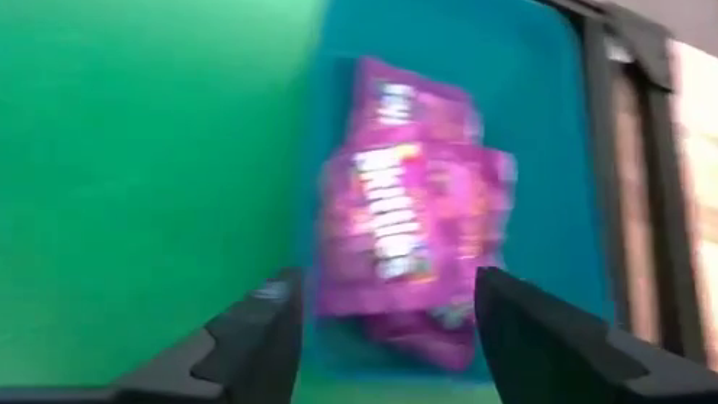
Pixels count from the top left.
Work out whether point column 9, row 330 or point column 475, row 10 is the more distant one.
Point column 475, row 10.
How far away from the viewer does point column 404, row 165 sit?
~8.7 in.
What is the direct line distance between point column 239, row 148 and point column 585, row 243?
~6.5 in.
Compute the norm of the vector from point column 475, row 10 to point column 365, row 270.
~5.7 in.
Say the depth of point column 239, row 148.
~9.1 in.
how far is it point column 9, row 330 to point column 258, row 136
~5.2 in.
